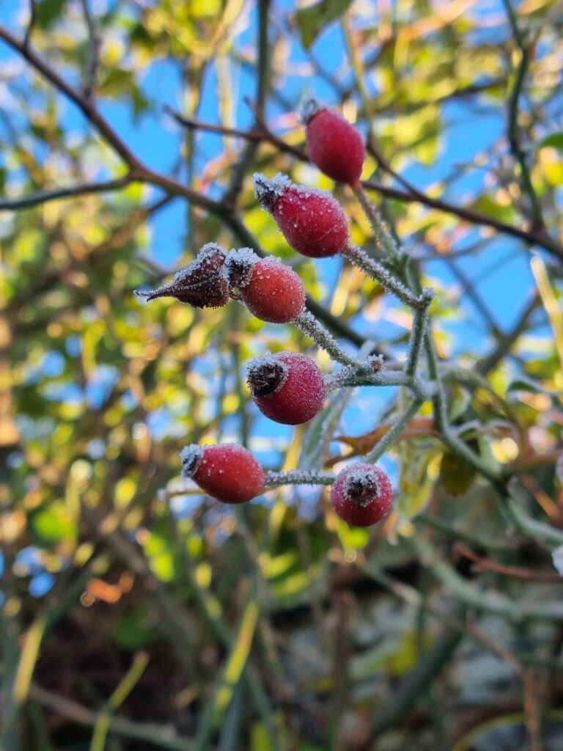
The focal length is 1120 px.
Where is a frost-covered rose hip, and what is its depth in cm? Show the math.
Position in the image: (197, 281)
Endpoints: (148, 300), (223, 269)
Apparent size = sqrt((223 - 148)^2 + (300 - 269)^2) = 81 px
True size: about 1.3 cm
Depth = focal length * true size / apparent size = 1120 * 1.3 / 81 = 18.0 cm
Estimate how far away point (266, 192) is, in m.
0.19
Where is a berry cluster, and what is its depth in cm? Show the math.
Position in the image: (286, 304)
Endpoints: (283, 478), (307, 103)
Apparent size = sqrt((307 - 283)^2 + (478 - 103)^2) = 376 px
True size: about 6.2 cm
Depth = focal length * true size / apparent size = 1120 * 6.2 / 376 = 18.5 cm
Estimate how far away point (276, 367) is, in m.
0.18
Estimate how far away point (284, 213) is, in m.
0.19
